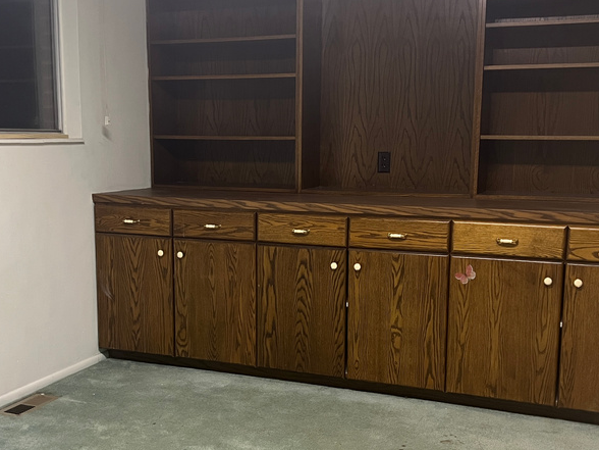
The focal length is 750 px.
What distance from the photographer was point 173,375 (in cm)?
367

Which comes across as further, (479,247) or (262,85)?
(262,85)

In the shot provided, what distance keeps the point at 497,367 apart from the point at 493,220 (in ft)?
2.03

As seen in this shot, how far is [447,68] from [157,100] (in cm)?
159

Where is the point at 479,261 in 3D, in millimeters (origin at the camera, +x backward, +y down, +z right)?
(-3159, 154, 745)

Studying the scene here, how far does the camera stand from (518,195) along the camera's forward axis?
3693mm

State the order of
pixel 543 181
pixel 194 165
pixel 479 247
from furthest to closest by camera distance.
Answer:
pixel 194 165
pixel 543 181
pixel 479 247

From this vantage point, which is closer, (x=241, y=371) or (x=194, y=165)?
(x=241, y=371)

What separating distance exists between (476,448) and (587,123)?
168cm

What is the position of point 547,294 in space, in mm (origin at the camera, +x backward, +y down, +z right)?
(-3077, 282, 999)

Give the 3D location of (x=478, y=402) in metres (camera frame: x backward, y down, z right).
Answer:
(-3.29, 0.77, 0.78)

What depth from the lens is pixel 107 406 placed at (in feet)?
10.6

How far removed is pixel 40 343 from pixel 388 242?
5.53 ft

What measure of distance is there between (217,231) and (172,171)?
3.11 ft

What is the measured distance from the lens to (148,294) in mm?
3762

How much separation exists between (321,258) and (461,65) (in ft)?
4.07

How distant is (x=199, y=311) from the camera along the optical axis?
3.67m

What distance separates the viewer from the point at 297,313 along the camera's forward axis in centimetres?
350

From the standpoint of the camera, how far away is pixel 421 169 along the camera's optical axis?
3.94 m

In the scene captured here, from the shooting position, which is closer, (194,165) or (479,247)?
(479,247)

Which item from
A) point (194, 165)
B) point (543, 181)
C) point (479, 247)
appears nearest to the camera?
point (479, 247)

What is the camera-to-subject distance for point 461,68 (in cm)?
382

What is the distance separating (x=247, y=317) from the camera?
141 inches
